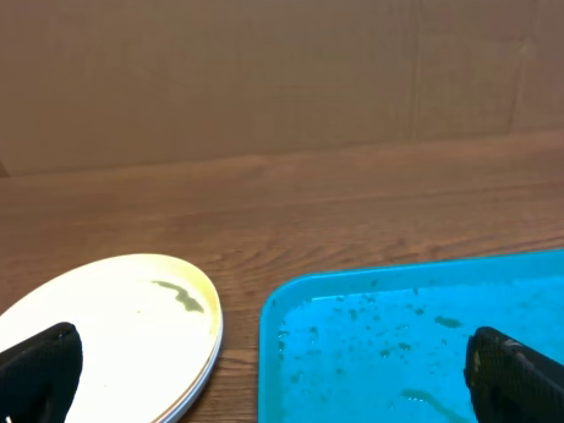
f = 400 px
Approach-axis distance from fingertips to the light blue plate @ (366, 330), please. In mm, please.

Something like 157 mm.

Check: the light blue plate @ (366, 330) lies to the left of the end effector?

no

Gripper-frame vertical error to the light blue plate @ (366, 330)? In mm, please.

You'd move 146 mm down.

